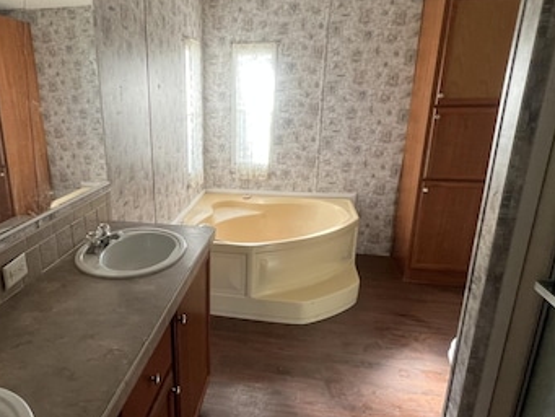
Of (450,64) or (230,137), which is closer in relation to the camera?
(450,64)

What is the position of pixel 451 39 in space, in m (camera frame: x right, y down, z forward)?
(1.14, -1.16, 3.08)

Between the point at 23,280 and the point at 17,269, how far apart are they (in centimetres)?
6

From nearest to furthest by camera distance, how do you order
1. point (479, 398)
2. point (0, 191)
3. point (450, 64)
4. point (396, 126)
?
point (0, 191) → point (479, 398) → point (450, 64) → point (396, 126)

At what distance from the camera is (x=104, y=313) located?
1.05 metres

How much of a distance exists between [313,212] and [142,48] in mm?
2202

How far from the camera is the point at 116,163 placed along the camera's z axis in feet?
5.88

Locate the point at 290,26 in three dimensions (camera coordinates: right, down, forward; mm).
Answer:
(61, -1575, 3611)

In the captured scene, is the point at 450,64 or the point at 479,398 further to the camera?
the point at 450,64

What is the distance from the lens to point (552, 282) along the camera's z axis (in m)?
1.27

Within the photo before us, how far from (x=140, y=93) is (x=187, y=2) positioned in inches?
52.3

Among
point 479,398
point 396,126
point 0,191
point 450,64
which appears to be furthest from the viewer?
point 396,126

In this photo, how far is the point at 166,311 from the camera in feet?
3.59

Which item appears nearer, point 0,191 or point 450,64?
point 0,191

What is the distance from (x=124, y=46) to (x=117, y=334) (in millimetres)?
1451

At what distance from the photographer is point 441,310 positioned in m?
3.13

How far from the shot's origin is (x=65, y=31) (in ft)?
4.43

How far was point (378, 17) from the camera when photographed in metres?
3.58

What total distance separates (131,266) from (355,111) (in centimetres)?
276

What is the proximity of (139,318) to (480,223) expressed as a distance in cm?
108

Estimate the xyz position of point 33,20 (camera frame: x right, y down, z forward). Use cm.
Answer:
(-83, -63, 123)

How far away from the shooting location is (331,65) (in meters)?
3.68

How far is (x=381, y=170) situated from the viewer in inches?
154
